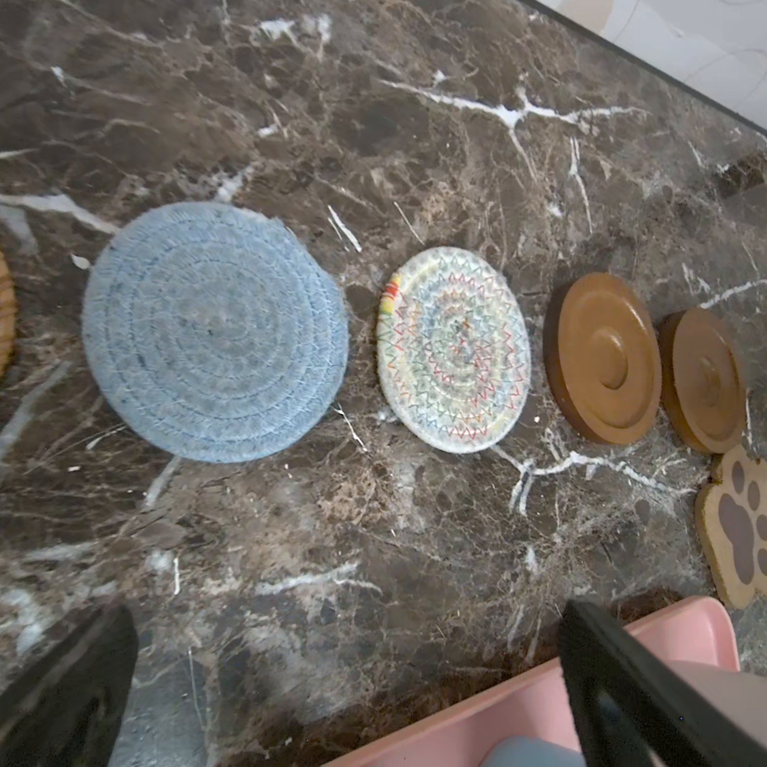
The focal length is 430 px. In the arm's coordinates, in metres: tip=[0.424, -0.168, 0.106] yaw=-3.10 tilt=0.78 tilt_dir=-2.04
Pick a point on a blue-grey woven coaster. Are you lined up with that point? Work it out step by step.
Blue-grey woven coaster: pixel (215, 337)
Spot straight below the gripper: (242, 560)
Gap right in the image: about -0.017 m
Gap up in the image: about 0.084 m
Image right, in the arm's axes = (cos(yaw), sin(yaw)) = (cos(-3.10), sin(-3.10)) = (-0.999, -0.042)
Image up, in the arm's axes = (-sin(yaw), cos(yaw)) = (0.042, -0.999)
Move = gap right * image right + gap up * image up = -0.017 * (-0.999, -0.042) + 0.084 * (0.042, -0.999) = (0.021, -0.083) m
Goal = tip + move = (0.424, -0.168) + (0.021, -0.083) = (0.445, -0.251) m
Distance to move = sqrt(0.021^2 + (-0.083)^2) = 0.086 m
Lined up (within 0.02 m)? 0.086 >= 0.02, so no
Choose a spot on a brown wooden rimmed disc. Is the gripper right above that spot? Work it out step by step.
Brown wooden rimmed disc: pixel (599, 342)
Spot straight below the gripper: (242, 560)
Gap right in the image: about 0.233 m
Gap up in the image: about 0.113 m
Image right, in the arm's axes = (cos(yaw), sin(yaw)) = (cos(-3.10), sin(-3.10)) = (-0.999, -0.042)
Image up, in the arm's axes = (-sin(yaw), cos(yaw)) = (0.042, -0.999)
Move = gap right * image right + gap up * image up = 0.233 * (-0.999, -0.042) + 0.113 * (0.042, -0.999) = (-0.228, -0.123) m
Goal = tip + move = (0.424, -0.168) + (-0.228, -0.123) = (0.196, -0.291) m
Distance to move = sqrt((-0.228)^2 + (-0.123)^2) = 0.259 m
Lined up (within 0.02 m)? 0.259 >= 0.02, so no
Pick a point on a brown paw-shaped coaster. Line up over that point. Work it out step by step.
Brown paw-shaped coaster: pixel (739, 515)
Spot straight below the gripper: (242, 560)
Gap right in the image: about 0.396 m
Gap up in the image: about 0.001 m
Image right, in the arm's axes = (cos(yaw), sin(yaw)) = (cos(-3.10), sin(-3.10)) = (-0.999, -0.042)
Image up, in the arm's axes = (-sin(yaw), cos(yaw)) = (0.042, -0.999)
Move = gap right * image right + gap up * image up = 0.396 * (-0.999, -0.042) + 0.001 * (0.042, -0.999) = (-0.396, -0.018) m
Goal = tip + move = (0.424, -0.168) + (-0.396, -0.018) = (0.028, -0.186) m
Distance to move = sqrt((-0.396)^2 + (-0.018)^2) = 0.396 m
Lined up before moving (within 0.02 m)? 0.396 >= 0.02, so no
